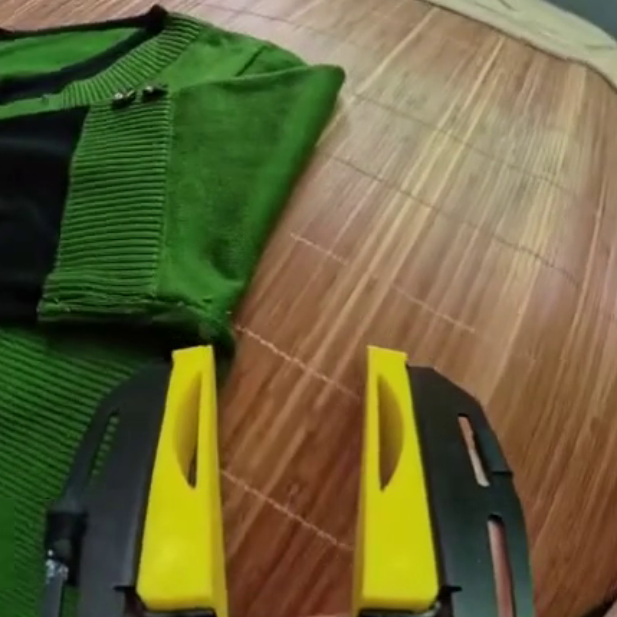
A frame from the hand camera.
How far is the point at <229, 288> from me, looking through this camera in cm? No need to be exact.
About 19 centimeters
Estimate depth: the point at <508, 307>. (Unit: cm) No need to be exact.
About 21 centimeters
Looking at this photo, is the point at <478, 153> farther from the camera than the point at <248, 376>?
Yes
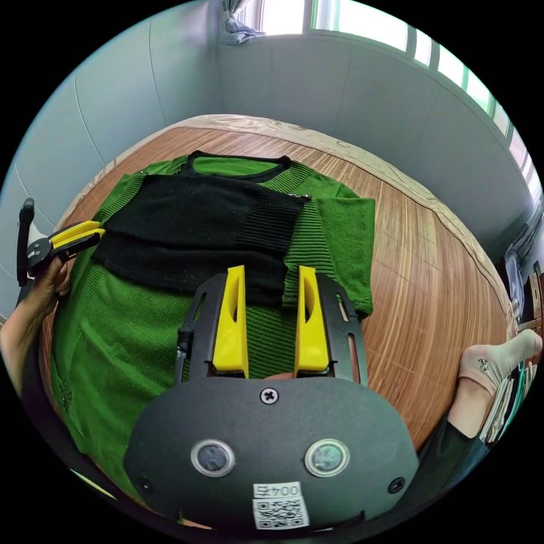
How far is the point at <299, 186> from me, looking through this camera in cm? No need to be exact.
About 26 centimeters
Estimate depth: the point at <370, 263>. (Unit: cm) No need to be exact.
About 19 centimeters
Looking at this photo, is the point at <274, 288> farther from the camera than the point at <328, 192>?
No
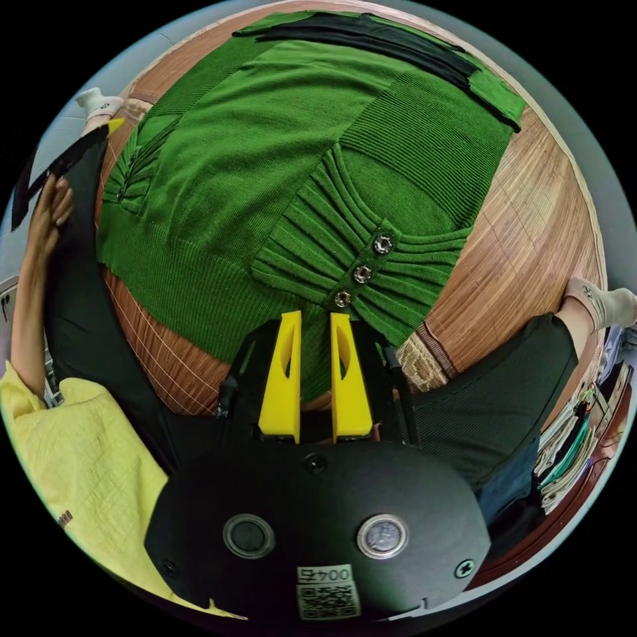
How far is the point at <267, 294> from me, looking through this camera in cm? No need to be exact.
About 17 centimeters
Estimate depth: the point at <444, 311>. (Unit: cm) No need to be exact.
About 18 centimeters
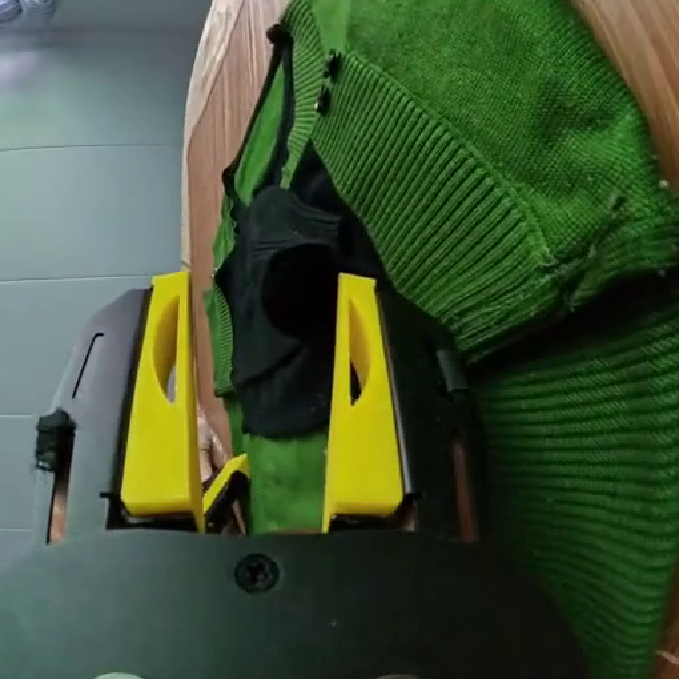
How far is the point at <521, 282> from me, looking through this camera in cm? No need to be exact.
About 11 centimeters
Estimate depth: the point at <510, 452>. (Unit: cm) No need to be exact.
About 12 centimeters
